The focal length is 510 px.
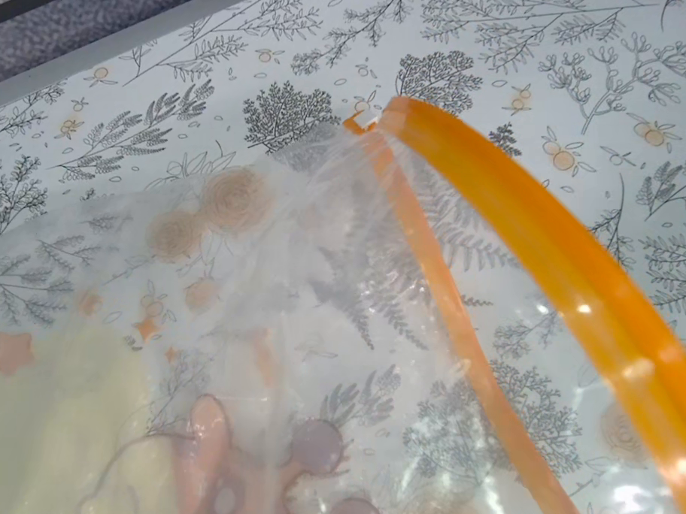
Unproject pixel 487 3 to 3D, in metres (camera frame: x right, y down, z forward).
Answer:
(0.093, -0.160, 0.371)

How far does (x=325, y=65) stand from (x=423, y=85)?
6.4 centimetres

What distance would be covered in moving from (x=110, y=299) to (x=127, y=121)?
0.363ft

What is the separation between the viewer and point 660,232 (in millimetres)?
317

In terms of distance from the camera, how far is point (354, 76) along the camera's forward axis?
0.338 metres

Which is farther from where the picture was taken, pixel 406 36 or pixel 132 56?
pixel 406 36

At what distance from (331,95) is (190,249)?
0.425ft

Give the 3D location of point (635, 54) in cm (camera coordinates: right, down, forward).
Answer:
(18.2, -12.0, 36.5)

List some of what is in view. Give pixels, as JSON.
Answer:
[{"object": "zip-top bag", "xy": [83, 420]}]

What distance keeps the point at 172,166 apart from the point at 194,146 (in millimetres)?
18

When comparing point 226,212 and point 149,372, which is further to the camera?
point 226,212

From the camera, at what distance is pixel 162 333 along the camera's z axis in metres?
0.260

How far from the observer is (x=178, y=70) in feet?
1.067

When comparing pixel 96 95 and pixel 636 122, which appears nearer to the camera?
pixel 96 95

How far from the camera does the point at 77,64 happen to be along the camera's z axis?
326 millimetres

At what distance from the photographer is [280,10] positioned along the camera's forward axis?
1.158ft

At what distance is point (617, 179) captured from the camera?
0.327m

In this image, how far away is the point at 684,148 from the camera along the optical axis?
1.116 ft
